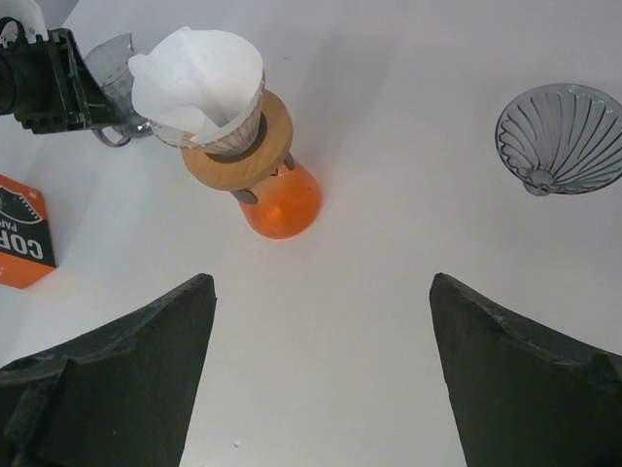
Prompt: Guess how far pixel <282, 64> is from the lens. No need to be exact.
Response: 57 cm

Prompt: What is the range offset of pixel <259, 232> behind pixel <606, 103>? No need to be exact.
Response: 13 cm

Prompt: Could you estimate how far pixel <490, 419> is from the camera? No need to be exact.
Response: 9 cm

